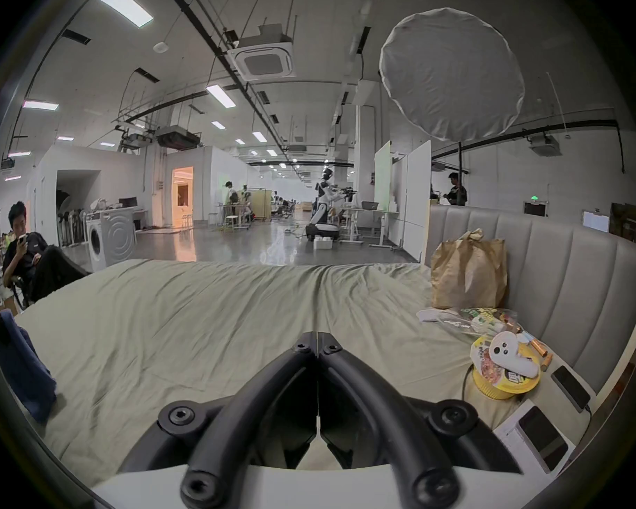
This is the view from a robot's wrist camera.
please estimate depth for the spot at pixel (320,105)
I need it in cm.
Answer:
562
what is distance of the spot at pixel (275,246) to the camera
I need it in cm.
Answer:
379
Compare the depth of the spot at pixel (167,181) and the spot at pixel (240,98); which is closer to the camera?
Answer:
spot at pixel (240,98)
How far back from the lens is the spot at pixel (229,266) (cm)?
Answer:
95
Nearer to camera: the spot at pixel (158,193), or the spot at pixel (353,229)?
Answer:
spot at pixel (353,229)
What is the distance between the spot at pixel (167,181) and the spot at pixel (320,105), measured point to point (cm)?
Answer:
626
